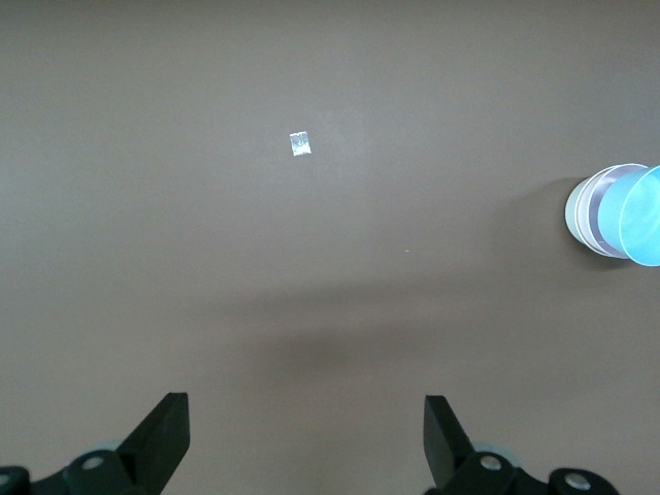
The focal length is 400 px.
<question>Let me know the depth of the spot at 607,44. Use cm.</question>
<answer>52.8 cm</answer>
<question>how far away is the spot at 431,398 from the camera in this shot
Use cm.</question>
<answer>14.5 cm</answer>
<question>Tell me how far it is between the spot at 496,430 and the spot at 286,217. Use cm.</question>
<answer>44.1 cm</answer>
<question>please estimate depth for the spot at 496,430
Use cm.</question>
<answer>59.0 cm</answer>
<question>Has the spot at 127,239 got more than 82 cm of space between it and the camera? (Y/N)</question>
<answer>N</answer>
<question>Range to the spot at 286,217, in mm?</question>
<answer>556 mm</answer>
